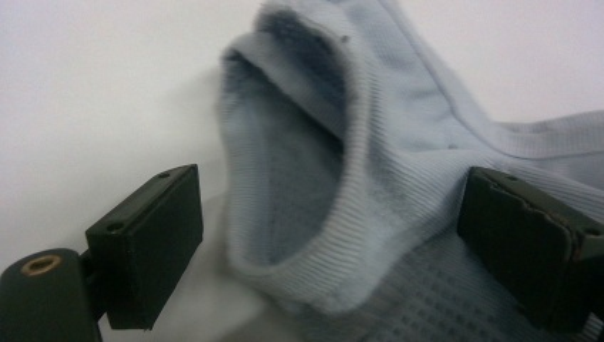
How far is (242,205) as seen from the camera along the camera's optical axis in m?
0.09

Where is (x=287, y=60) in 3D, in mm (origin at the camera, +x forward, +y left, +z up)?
(101, 4, 36)

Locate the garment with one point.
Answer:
(371, 143)

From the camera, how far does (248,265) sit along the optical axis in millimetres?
83

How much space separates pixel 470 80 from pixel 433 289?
12.1cm

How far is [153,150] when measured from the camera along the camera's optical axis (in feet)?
0.35

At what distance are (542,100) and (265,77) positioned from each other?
154mm

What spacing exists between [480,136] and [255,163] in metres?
0.09

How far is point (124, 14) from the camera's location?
0.432 ft

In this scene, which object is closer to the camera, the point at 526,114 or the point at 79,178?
the point at 79,178

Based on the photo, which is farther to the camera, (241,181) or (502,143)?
(502,143)

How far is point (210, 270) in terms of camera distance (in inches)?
3.54

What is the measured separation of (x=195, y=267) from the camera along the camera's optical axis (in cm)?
9.3

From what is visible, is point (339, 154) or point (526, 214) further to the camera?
point (339, 154)

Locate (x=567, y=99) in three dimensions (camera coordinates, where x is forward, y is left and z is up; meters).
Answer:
(0.172, -0.150, 0.040)

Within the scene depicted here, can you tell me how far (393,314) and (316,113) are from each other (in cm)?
6.4

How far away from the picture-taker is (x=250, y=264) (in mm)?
84

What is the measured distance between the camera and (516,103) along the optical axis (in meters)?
0.16
